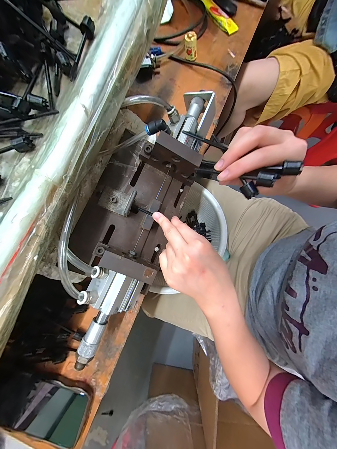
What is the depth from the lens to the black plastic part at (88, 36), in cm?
19.1
